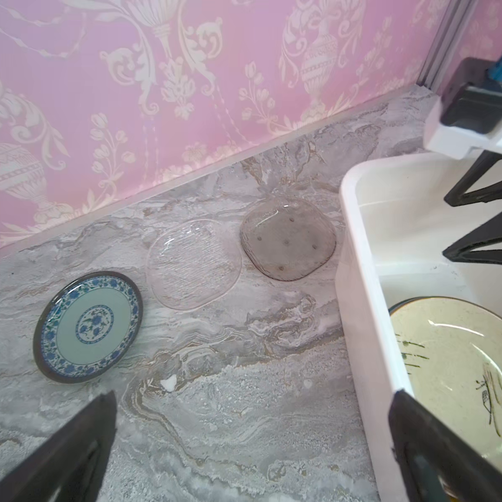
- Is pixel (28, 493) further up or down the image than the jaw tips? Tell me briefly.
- In the image, pixel (28, 493) appears further down.
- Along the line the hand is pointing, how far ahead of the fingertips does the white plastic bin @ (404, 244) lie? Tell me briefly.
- 29.5 cm from the fingertips.
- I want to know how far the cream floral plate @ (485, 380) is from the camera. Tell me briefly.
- Maybe 29.2 cm.
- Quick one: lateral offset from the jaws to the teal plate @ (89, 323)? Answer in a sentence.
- My estimate is 23.8 cm left.
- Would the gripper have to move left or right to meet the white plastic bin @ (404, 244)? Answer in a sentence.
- Pretty sure it's right.
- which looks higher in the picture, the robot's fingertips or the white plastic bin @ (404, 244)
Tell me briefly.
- In the picture, the white plastic bin @ (404, 244) appears higher than the robot's fingertips.
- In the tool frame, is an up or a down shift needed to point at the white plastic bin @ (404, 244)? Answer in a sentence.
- The gripper should go down.
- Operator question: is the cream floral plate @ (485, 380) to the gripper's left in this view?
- no
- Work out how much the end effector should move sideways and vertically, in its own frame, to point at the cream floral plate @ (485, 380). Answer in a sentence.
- Move 24.3 cm right and 16.1 cm down.
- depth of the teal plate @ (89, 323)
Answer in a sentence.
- I'd say 41.2 cm.
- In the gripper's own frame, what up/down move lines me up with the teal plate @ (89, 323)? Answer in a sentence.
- Move the gripper 19.1 cm down.
